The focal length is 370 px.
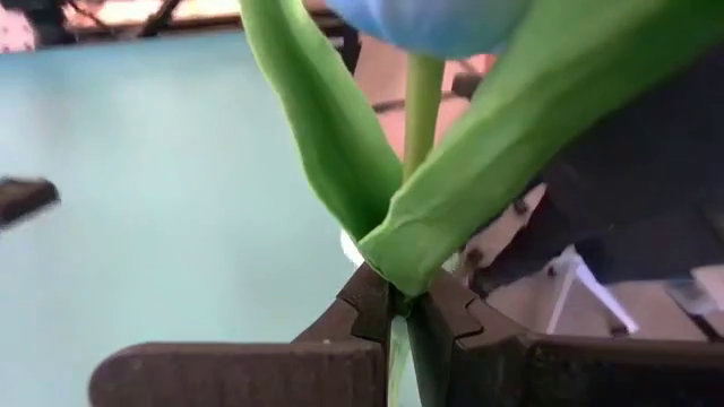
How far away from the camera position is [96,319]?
1.411 ft

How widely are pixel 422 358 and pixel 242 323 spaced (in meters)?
0.426

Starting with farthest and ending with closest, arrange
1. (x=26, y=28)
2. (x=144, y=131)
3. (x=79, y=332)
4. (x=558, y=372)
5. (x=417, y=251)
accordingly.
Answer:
1. (x=26, y=28)
2. (x=144, y=131)
3. (x=79, y=332)
4. (x=417, y=251)
5. (x=558, y=372)

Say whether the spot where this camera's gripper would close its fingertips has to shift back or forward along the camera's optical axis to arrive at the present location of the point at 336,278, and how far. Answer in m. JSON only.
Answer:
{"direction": "forward", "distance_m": 0.402}

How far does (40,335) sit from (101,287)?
0.237ft

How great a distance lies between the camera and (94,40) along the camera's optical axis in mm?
694

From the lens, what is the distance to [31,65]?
2.079 feet

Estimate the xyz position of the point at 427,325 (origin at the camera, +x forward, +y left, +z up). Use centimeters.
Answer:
(7.5, -1.3, -2.4)

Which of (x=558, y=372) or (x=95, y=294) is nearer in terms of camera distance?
(x=558, y=372)

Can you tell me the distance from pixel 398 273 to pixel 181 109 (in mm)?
665

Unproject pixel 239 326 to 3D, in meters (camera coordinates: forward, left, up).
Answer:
(0.453, 0.155, -0.149)

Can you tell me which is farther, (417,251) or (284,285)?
(284,285)

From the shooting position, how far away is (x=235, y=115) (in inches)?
25.57

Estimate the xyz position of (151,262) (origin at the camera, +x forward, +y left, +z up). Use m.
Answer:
(0.478, 0.280, -0.074)

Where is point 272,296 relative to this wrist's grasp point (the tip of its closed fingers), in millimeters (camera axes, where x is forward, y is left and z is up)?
(372, 132, -100)

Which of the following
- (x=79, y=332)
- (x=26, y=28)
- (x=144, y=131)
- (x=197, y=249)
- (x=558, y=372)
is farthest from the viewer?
(x=26, y=28)

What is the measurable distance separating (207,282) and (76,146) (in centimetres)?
31.5

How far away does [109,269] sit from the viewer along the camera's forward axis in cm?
46.4

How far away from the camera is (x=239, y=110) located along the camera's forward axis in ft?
2.158

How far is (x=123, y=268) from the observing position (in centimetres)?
46.8

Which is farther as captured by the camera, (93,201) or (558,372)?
(93,201)

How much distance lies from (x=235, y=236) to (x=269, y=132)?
0.211 meters

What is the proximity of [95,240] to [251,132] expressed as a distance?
281mm

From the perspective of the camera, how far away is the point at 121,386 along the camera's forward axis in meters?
0.036

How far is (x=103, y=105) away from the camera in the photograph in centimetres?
61.0

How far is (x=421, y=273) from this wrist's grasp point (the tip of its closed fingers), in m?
0.026

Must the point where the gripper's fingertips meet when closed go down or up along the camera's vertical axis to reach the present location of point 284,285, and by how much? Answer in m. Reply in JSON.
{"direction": "down", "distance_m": 0.087}
